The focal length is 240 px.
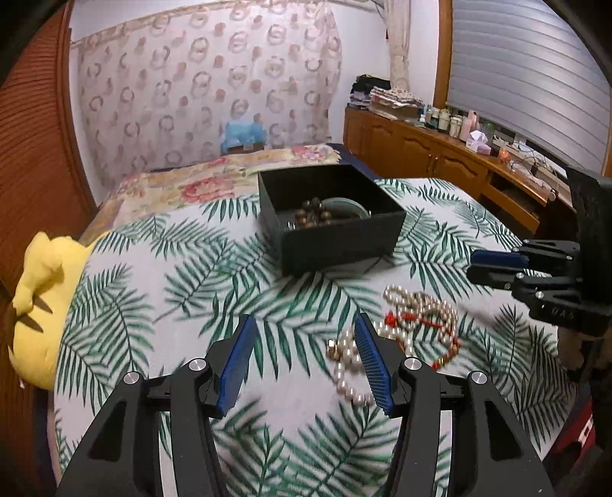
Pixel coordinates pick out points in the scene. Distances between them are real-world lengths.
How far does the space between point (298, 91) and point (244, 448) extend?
220.9 cm

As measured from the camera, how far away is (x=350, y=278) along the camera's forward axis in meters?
0.227

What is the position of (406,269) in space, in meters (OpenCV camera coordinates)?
(0.107, 0.010, 0.237)

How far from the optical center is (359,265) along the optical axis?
241 millimetres

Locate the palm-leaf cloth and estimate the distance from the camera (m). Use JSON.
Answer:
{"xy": [191, 267], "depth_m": 0.228}

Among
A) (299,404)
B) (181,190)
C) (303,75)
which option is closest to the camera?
(299,404)

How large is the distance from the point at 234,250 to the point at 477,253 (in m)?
0.248

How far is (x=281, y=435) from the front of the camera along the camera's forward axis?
0.124 metres

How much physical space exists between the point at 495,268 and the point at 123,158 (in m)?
2.310

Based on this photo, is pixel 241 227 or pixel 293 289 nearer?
pixel 293 289

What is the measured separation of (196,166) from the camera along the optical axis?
119.5 centimetres

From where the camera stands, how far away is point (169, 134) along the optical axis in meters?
1.502

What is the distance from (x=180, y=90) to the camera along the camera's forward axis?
1.304 m

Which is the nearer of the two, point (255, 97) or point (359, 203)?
point (359, 203)

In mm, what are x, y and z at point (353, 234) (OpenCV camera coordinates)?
(43, -23, 210)

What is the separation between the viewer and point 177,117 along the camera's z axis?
4.721 feet

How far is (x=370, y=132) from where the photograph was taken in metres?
1.716

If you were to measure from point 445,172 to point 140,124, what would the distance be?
2.263 m
